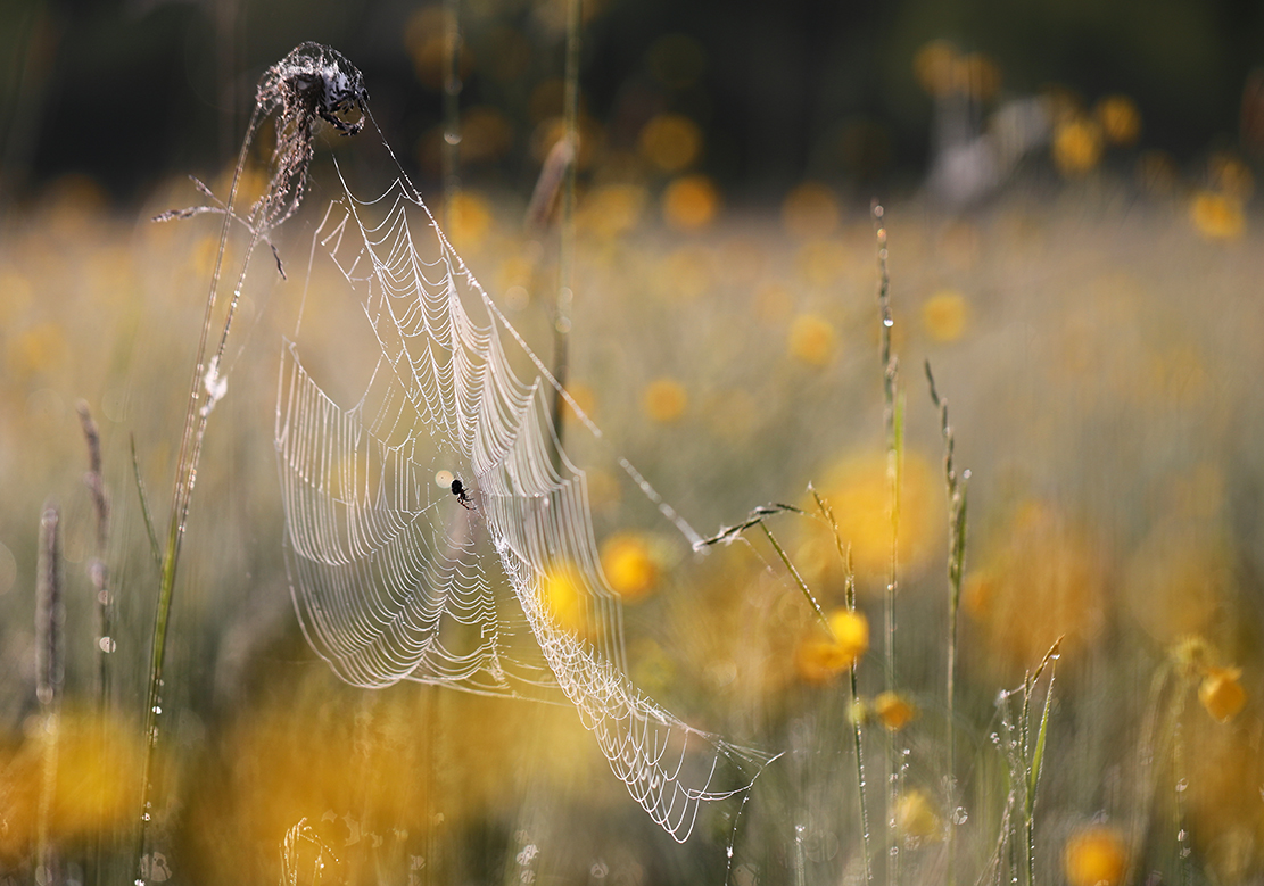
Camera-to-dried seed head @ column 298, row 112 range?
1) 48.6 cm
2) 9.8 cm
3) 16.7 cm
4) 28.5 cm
1)

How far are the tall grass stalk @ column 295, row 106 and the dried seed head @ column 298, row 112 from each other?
0.2 cm.

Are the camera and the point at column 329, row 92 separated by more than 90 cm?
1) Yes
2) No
2)

